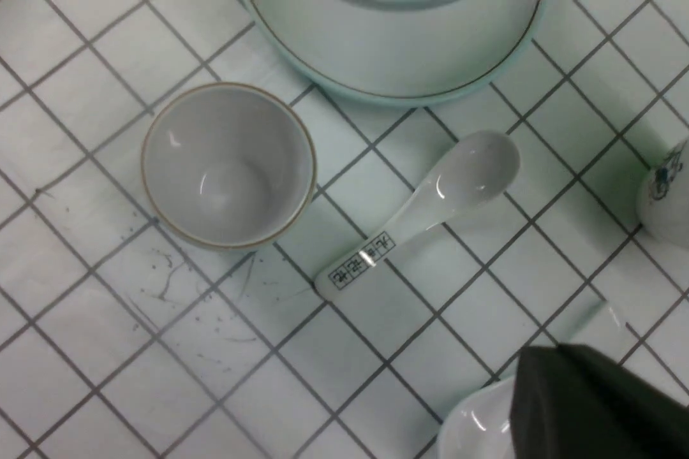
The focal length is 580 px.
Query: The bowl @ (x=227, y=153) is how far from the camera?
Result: 0.313 metres.
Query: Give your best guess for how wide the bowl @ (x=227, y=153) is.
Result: Around 0.074 metres, I'd say.
